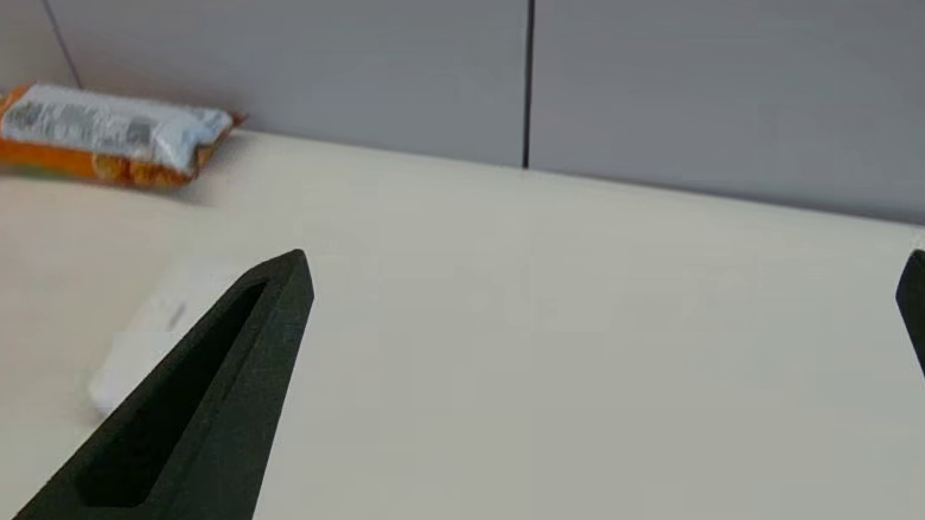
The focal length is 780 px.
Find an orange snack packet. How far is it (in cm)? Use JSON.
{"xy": [80, 133], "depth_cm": 62.2}
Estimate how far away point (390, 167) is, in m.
0.700
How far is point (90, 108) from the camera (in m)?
0.636
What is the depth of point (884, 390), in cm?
54.1
